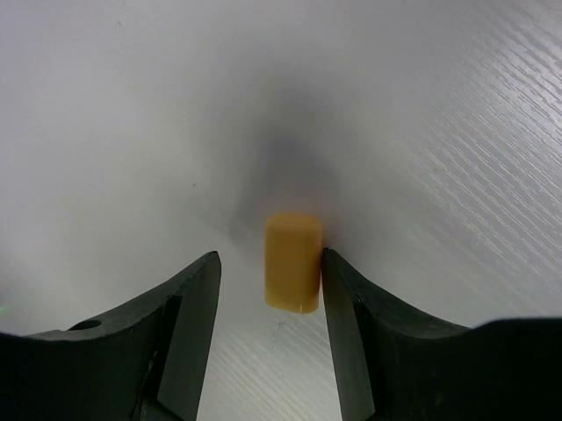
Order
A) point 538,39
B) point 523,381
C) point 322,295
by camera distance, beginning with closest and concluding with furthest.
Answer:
point 523,381 → point 538,39 → point 322,295

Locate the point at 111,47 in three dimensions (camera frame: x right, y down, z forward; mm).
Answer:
(-78, -76, 157)

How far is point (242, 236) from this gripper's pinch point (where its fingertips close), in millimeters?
19

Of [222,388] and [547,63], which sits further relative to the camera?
[222,388]

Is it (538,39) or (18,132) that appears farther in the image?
(18,132)

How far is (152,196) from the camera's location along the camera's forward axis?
0.172m

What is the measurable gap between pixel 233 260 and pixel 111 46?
0.113 m

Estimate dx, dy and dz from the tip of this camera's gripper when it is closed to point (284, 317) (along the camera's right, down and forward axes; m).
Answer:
(0.006, 0.031, 0.016)

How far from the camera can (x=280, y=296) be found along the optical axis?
0.140 metres

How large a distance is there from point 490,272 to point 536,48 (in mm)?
76

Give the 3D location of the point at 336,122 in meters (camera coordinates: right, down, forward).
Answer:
(0.021, -0.035, 0.132)

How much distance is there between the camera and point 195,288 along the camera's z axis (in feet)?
0.348

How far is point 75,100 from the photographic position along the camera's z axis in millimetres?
172

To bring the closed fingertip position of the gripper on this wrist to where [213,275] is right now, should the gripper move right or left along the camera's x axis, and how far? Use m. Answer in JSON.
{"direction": "left", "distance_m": 0.021}

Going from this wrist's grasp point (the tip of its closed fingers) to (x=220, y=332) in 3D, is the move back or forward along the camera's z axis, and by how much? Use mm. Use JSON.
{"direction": "forward", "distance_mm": 31}

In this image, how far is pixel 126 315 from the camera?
80mm

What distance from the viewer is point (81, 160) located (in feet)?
0.593

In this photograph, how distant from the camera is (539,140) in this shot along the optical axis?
11.2cm

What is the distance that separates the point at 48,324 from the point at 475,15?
28.6 centimetres

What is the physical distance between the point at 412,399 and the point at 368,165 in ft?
0.305

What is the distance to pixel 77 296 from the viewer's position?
212mm

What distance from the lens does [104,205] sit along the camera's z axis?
0.184m

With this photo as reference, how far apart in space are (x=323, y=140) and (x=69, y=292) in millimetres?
184

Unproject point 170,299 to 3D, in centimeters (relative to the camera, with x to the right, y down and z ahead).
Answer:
(-2.9, 2.3, 9.1)

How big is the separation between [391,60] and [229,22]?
0.212ft

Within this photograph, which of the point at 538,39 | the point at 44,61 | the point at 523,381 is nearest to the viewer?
the point at 523,381
